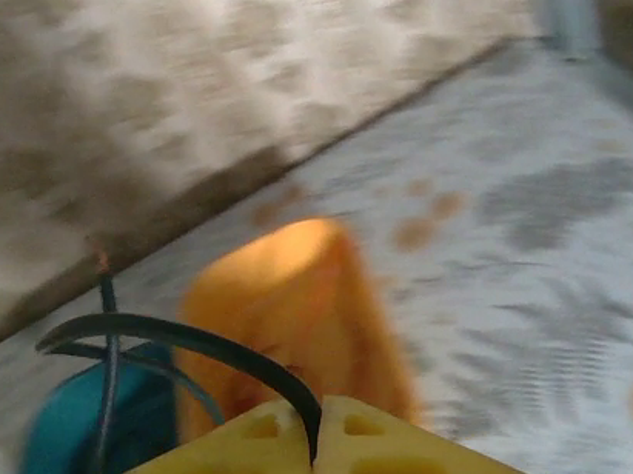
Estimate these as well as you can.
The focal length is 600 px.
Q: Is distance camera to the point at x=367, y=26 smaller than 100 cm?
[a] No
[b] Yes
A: [b] Yes
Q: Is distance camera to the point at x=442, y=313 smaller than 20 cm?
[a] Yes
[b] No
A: [b] No
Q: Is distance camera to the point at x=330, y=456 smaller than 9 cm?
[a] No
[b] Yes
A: [b] Yes
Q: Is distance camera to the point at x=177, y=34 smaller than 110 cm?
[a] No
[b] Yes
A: [b] Yes
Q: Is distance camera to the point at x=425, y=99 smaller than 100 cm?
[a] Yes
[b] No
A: [a] Yes
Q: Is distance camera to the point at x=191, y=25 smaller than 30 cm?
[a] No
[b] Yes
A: [a] No
